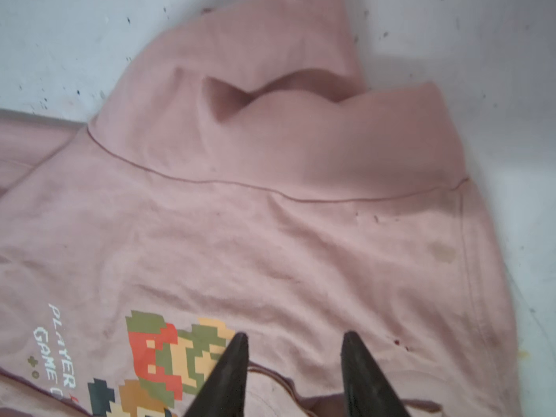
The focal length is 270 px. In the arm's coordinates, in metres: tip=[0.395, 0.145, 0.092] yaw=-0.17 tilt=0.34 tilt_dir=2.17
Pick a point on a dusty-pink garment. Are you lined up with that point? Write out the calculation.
Dusty-pink garment: pixel (259, 198)
Spot straight below the gripper: (322, 248)
Offset right in the picture ~ -0.041 m
Offset up in the picture ~ 0.028 m
Picture right, in the arm's axes = (cos(yaw), sin(yaw)) = (cos(-0.17), sin(-0.17)) = (0.986, -0.169)
Picture up, in the arm's axes = (-sin(yaw), cos(yaw)) = (0.169, 0.986)
Move = offset right * picture right + offset up * picture up = -0.041 * (0.986, -0.169) + 0.028 * (0.169, 0.986) = (-0.036, 0.035) m
New position = tip + move = (0.395, 0.145) + (-0.036, 0.035) = (0.359, 0.180) m
Distance to move = sqrt((-0.036)**2 + 0.035**2) = 0.050 m
Lined up (within 0.02 m)? 0.050 >= 0.02, so no
